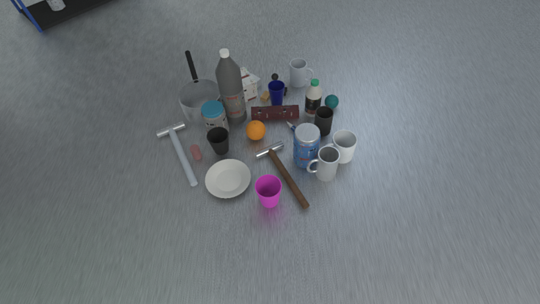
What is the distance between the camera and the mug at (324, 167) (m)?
0.987
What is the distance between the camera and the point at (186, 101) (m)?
1.273
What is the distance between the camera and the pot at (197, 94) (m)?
1.300
